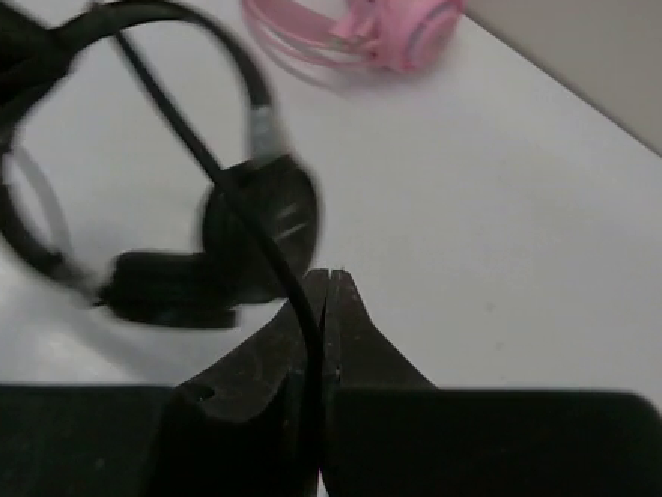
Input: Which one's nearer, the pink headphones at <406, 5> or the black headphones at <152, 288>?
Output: From the camera's viewpoint, the closer of the pink headphones at <406, 5> and the black headphones at <152, 288> is the black headphones.
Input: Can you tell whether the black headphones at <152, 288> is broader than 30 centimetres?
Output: No.
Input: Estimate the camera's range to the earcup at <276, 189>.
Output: Measured from the camera, the earcup at <276, 189> is 28.0 centimetres away.
